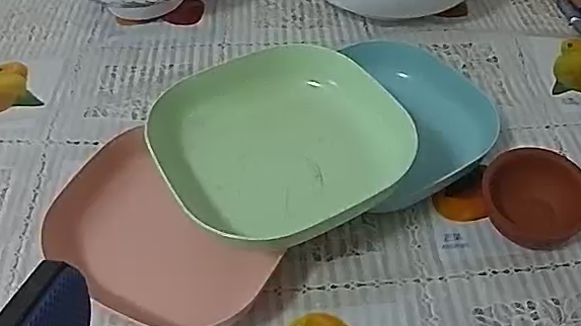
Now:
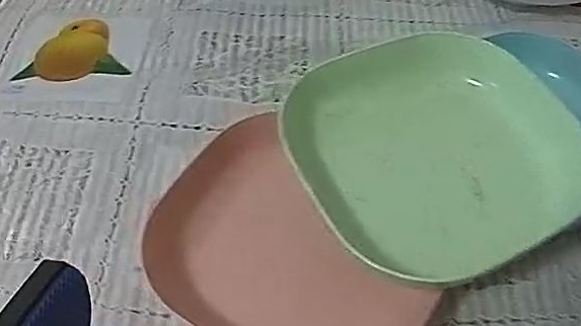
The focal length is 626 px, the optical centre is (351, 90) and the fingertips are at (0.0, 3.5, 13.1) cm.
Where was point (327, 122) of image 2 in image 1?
[191, 128]
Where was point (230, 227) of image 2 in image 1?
[118, 219]
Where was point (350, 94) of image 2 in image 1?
[211, 103]
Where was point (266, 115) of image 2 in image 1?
[141, 126]
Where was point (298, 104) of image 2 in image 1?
[164, 114]
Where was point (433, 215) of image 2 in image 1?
[278, 195]
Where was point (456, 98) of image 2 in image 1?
[303, 99]
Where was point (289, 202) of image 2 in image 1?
[160, 194]
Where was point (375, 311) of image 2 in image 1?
[229, 275]
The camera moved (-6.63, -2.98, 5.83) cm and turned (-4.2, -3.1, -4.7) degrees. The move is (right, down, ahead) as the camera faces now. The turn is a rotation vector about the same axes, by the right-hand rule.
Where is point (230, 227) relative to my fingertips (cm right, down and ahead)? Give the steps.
Same point in image 1: (118, 219)
Lens distortion: too large to triangulate
Estimated depth ≈ 31.3 cm
Right of the camera ≈ -6.2 cm
Down from the camera ≈ 7.1 cm
Offset = (right, down, depth) − fingertips = (-6.2, 7.1, 31.3) − (0.0, 3.5, 13.1) = (-6.2, 3.6, 18.2) cm
Between the fingers? no
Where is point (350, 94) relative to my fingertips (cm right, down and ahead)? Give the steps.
Same point in image 1: (211, 103)
Lens distortion: small
Corrected for the turn = (211, 103) rotated by (4.2, 3.1, 4.7) degrees = (247, 47)
Parallax in x = 247 − 350 = -103 px
Pixels from centre = 247 − 351 = -104 px
Depth = (focal length × move right − pixels from centre × move ahead) ÷ parallax = (626 × (-6.63) − (-104) × 5.83) ÷ (-103) = (-4150.38 − (-606.32)) ÷ (-103) = -3544.06 ÷ (-103) = 34.4 cm
Right of the camera = (x − centre x) × depth ÷ focal length = (350 − 351) × 34.4 ÷ 626 = -0.1 cm
Down from the camera = (y − centre y) × depth ÷ focal length = (94 − 90) × 34.4 ÷ 626 = 0.2 cm
Offset = (right, down, depth) − fingertips = (-0.1, 0.2, 34.4) − (0.0, 3.5, 13.1) = (-0.1, -3.3, 21.3) cm
Between the fingers? no
